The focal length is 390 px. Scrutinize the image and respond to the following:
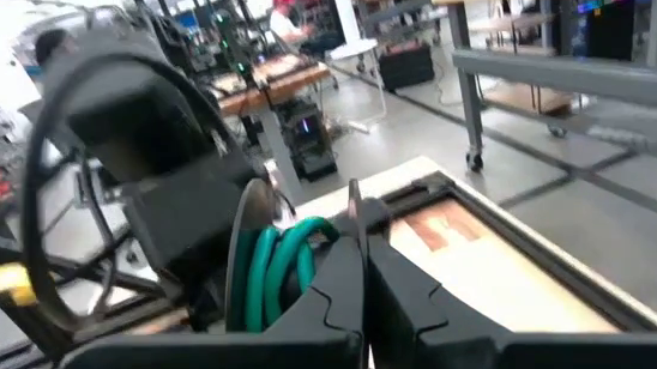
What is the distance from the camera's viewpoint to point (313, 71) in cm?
215.3

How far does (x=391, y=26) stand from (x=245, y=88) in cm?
349.7

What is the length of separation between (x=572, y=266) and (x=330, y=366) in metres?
0.539

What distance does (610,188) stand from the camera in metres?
1.804

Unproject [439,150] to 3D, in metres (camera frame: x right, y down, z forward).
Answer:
(0.770, -0.238, 2.711)

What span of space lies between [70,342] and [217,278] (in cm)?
63.3

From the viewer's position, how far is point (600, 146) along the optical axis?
2.148m

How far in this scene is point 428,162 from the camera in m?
0.839

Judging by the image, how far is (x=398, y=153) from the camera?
2850 millimetres

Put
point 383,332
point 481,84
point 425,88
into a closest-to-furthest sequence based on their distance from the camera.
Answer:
point 383,332 < point 481,84 < point 425,88

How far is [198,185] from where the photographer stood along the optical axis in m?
0.183

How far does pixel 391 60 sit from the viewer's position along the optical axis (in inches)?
162.50

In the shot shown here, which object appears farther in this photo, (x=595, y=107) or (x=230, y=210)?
(x=595, y=107)

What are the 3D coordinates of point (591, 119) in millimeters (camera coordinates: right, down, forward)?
(980, -243, 1450)

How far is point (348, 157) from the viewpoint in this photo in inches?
121.80

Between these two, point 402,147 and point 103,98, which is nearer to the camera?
point 103,98

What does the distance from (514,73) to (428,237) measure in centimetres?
127.4
